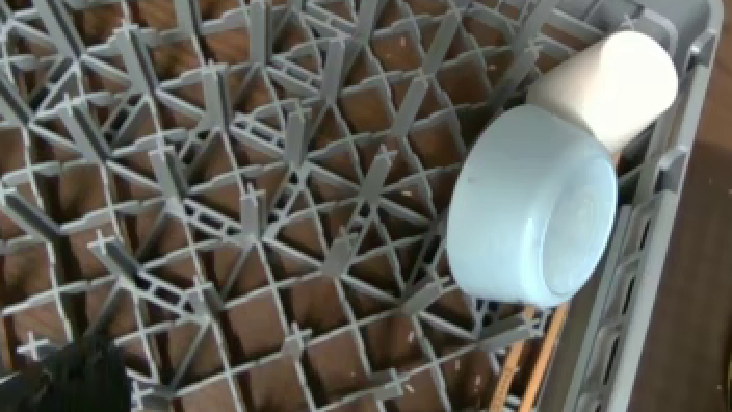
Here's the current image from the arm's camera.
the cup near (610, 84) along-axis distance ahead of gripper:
313 mm
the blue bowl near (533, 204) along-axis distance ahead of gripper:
224 mm
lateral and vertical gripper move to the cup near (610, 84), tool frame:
right by 115 mm, then down by 86 mm
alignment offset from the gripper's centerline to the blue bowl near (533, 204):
right by 57 mm, then down by 116 mm
